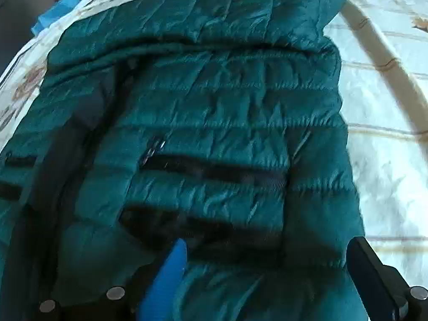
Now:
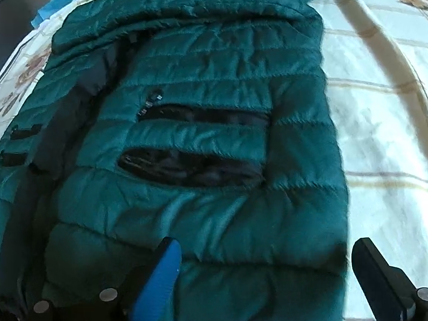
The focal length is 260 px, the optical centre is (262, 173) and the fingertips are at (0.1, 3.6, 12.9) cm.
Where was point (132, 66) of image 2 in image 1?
[131, 99]
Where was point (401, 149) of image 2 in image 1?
[421, 208]
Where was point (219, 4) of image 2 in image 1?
[227, 32]
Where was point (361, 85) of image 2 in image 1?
[381, 132]
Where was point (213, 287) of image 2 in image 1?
out of view
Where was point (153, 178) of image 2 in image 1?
[160, 243]
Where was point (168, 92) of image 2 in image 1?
[172, 139]
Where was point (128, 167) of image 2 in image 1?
[131, 226]
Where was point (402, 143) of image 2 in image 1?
[422, 202]
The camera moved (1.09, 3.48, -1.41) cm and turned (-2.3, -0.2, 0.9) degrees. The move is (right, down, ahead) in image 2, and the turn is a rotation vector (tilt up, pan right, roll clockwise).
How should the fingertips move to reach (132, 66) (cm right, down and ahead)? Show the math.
Same point in image 1: (131, 99)
Lens distortion: too large to triangulate
Estimated depth ≈ 23.2 cm
Right of the camera ≈ -13.7 cm
Down from the camera ≈ -11.3 cm
From the fingertips = (right, down, depth) - fingertips = (-13.7, -11.3, 23.2) - (0.1, 3.6, 12.9) = (-13.8, -14.9, 10.3) cm
Would closing now pinch that exact spot? no
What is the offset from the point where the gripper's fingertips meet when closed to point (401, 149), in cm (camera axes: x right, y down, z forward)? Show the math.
Same point in image 1: (421, 208)
Lens distortion: too large to triangulate
Estimated depth ≈ 17.3 cm
Right of the camera ≈ 10.3 cm
Down from the camera ≈ -1.8 cm
From the fingertips = (right, down, depth) - fingertips = (10.3, -1.8, 17.3) - (0.1, 3.6, 12.9) = (10.2, -5.4, 4.4) cm
Would closing now pinch that exact spot? no
